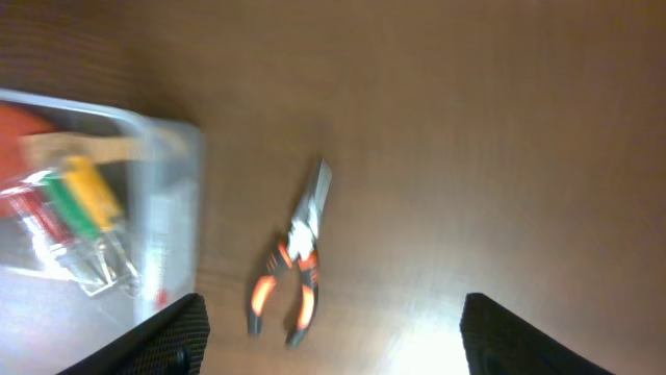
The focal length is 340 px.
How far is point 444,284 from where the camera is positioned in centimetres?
29.5

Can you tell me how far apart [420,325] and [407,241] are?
0.082 m

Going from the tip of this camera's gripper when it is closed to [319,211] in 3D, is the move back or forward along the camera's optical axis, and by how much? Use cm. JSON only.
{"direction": "forward", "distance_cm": 19.1}

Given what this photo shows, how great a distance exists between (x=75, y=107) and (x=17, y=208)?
11.2 centimetres

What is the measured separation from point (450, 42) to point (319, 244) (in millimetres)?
192

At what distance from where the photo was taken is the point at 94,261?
0.305m

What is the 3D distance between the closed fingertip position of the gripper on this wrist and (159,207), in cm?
16.5

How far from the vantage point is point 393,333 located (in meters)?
0.307

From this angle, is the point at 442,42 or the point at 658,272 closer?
the point at 442,42

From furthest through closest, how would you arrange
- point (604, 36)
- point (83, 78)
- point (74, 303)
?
1. point (74, 303)
2. point (83, 78)
3. point (604, 36)

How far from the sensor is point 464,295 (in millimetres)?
296

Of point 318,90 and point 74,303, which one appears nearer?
point 318,90

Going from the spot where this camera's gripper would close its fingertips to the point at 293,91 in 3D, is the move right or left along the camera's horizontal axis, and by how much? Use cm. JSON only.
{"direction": "left", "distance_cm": 2.8}

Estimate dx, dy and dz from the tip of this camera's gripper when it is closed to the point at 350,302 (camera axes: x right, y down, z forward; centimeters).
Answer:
(1.8, 7.0, 20.8)

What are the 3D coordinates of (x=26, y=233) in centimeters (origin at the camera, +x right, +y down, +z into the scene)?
(-27.7, 4.3, 30.5)

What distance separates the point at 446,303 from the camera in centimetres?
29.8

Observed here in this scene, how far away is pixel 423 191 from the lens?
28.0 cm

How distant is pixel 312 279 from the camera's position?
290 mm

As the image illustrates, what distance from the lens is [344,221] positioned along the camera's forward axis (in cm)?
28.8

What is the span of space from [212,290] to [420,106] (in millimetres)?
242

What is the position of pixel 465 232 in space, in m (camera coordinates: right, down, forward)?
(0.115, 0.039, 0.285)

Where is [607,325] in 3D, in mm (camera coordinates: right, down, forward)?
(245, 123, 295)

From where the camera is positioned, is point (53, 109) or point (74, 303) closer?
point (53, 109)

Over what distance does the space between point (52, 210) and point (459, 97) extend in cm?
34.8

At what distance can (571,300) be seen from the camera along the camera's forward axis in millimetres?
292

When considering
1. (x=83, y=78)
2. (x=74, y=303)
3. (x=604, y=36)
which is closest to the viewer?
(x=604, y=36)

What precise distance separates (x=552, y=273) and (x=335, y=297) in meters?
0.188
